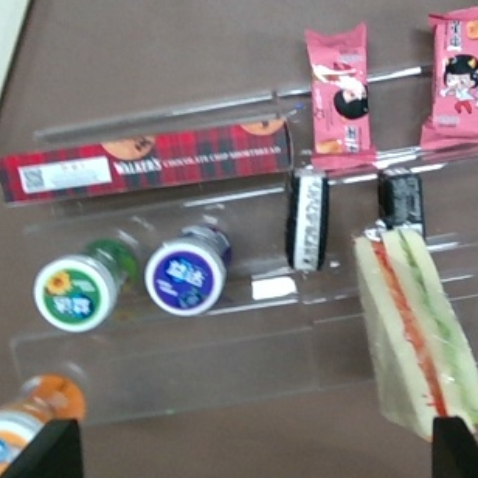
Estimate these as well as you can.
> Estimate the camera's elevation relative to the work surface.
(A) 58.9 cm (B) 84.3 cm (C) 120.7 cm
(A)
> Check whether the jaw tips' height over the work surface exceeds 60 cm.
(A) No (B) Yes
(A)
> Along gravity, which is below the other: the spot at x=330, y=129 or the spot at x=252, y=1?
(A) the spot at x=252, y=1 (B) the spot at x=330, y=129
(A)
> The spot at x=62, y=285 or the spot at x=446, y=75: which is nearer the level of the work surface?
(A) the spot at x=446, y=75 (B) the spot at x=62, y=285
(A)
